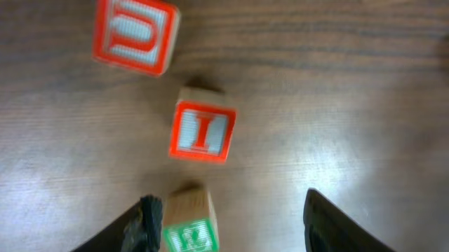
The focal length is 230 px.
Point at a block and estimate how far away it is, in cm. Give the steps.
Position in the image: (205, 113)
Edge pixels: (174, 121), (232, 130)
Apparent span = sqrt((232 - 174)^2 + (130 - 121)^2) = 59 px
Actual span: about 2.9 cm
Depth = focal length * actual span / apparent span = 230 * 2.9 / 59 = 11.3 cm
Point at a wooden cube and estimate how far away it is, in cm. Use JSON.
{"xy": [189, 222], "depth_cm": 12.7}
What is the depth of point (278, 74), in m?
0.139
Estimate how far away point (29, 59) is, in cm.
12.1
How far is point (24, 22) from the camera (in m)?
0.115
